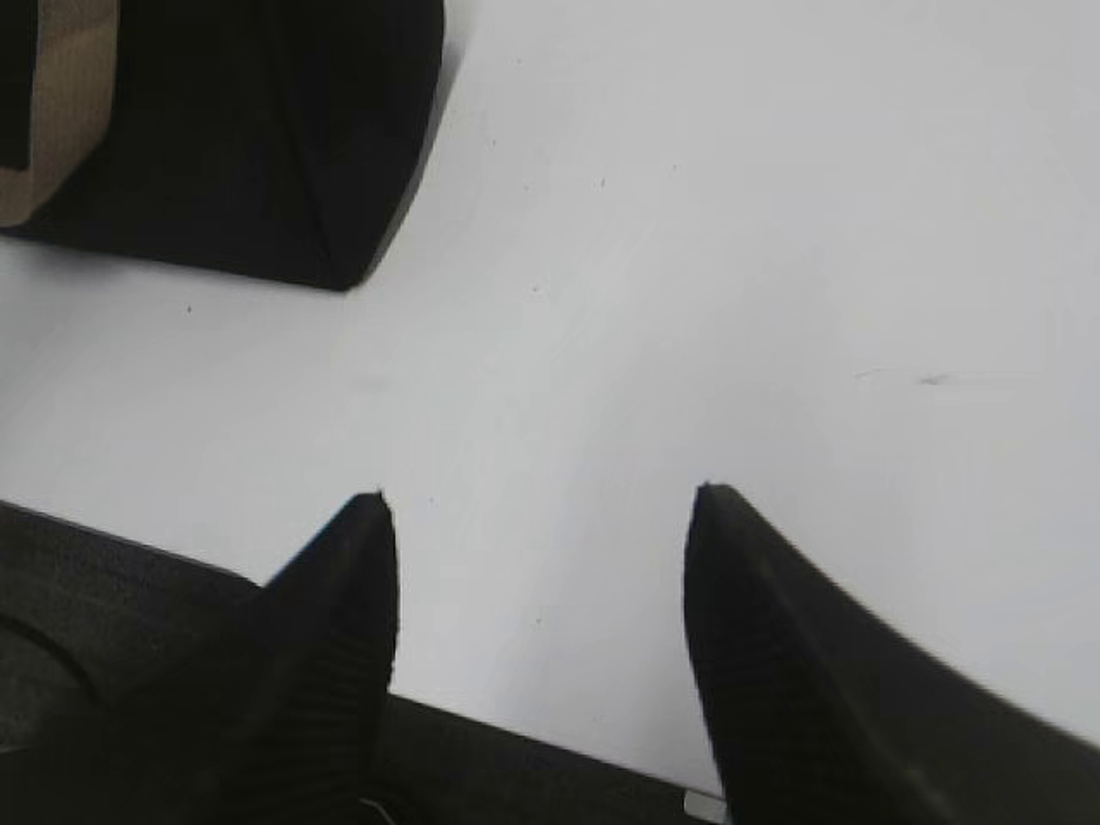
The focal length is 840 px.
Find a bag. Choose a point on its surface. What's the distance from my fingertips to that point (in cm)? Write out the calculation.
Where the fingertips would meet: at (545, 557), depth ≈ 12.1 cm
Bag: at (258, 155), depth ≈ 31.1 cm
Forward = object depth - fingertip depth = 31.1 - 12.1 = 19.0 cm
Right of the fingertips ≈ -10.7 cm
Down from the fingertips ≈ -10.8 cm
Total distance = √(forward² + right² + down²) = √(19.0² + (-10.7)² + (-10.8)²) = 24.3 cm
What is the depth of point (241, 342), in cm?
35.7
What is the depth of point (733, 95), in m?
0.410
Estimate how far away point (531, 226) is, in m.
0.381
